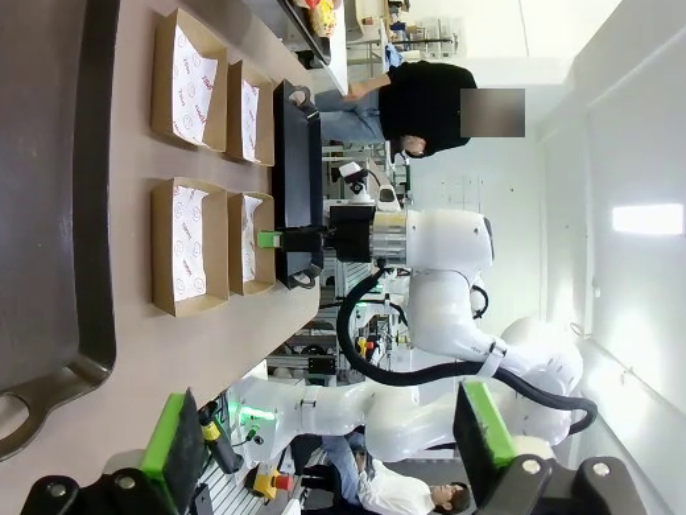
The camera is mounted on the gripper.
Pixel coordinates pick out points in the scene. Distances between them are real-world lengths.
From pixel (624, 221) to pixel (417, 449) it is 2.977 meters.
Seen from the camera, pixel (164, 233) lies at a depth of 0.461 meters.
The depth at pixel (286, 394) is 1.037 meters.
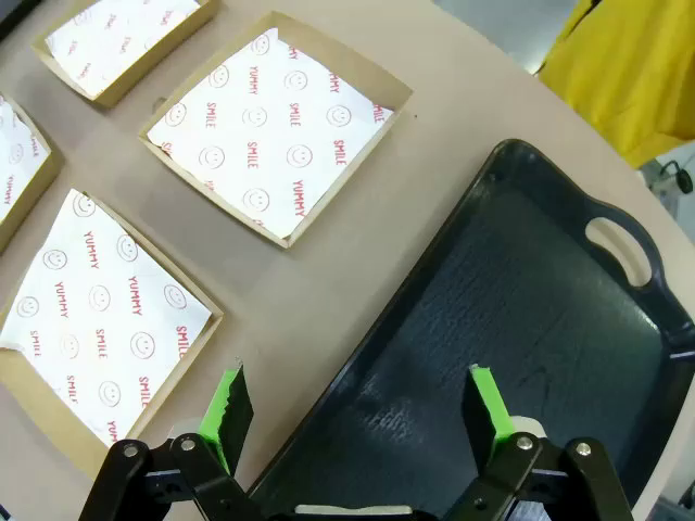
From pixel (403, 488) to pixel (350, 398) it is 0.075 meters.
Seen from the camera, pixel (350, 398) lies at a depth of 0.238 meters.
The depth at pixel (565, 469) is 0.082 meters.
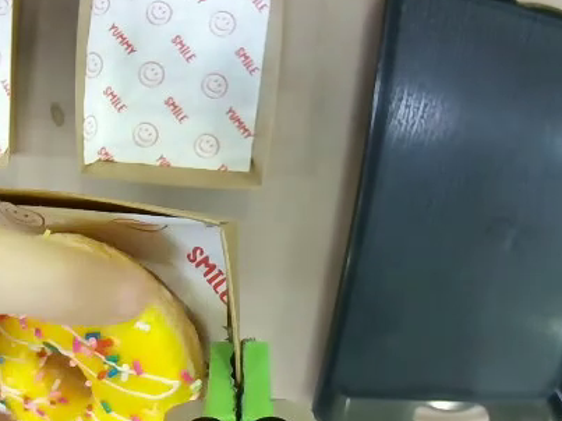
From pixel (282, 42) to pixel (28, 85) it is 0.190 meters.
Seen from the camera, pixel (282, 42) lies at a depth of 0.340 meters.
The depth at pixel (28, 85) is 0.337 meters.
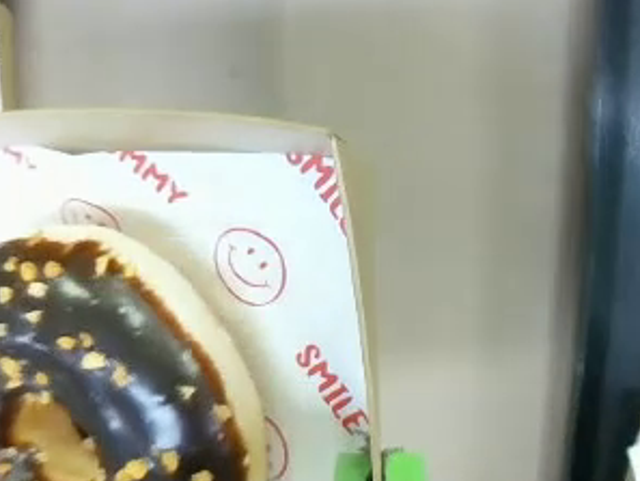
From pixel (589, 406) to pixel (281, 400) it is 0.221 meters.
Seen from the camera, pixel (559, 331) lies at a depth of 0.334 meters.
The depth at pixel (451, 313) is 0.341 meters.
